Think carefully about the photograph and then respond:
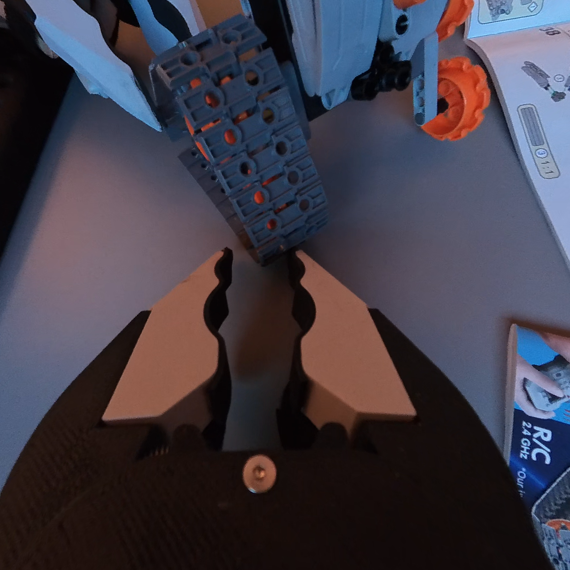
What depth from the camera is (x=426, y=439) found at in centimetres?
6.3

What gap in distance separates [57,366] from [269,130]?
0.526ft

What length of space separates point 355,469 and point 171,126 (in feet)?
0.581

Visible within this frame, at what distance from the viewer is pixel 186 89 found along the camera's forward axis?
0.092m

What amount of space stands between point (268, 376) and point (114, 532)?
9.9 cm

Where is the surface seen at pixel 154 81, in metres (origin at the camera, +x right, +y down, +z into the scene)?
(-0.053, -0.082, 0.106)

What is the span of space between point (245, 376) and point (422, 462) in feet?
0.311

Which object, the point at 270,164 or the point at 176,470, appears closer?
the point at 176,470

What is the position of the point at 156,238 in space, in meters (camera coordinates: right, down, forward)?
(-0.079, -0.029, 0.165)

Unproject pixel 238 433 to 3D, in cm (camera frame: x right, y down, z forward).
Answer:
(-2.3, 6.8, 13.4)

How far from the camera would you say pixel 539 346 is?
13.5 cm

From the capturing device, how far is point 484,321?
0.144 meters

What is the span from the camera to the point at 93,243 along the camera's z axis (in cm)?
16.5

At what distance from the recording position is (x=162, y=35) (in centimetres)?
16.2

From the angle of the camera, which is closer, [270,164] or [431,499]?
[431,499]

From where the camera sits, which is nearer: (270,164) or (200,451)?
(200,451)

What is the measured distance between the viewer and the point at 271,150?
0.107 meters

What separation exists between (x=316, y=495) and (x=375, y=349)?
0.042m

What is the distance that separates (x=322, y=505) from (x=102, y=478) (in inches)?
1.58

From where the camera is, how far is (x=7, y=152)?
0.169 meters

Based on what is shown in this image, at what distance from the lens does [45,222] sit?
0.561 feet
